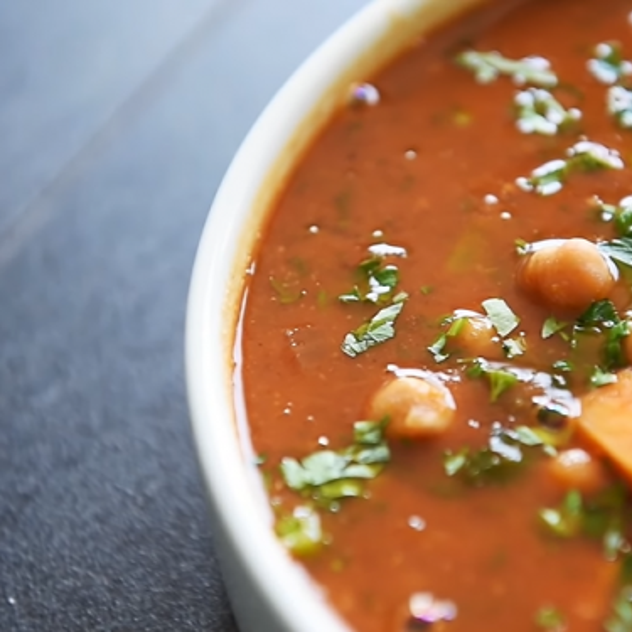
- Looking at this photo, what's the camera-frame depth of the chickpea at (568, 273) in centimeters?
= 22.8
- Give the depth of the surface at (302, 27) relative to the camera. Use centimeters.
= 32.4
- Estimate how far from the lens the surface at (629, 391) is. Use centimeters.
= 21.8
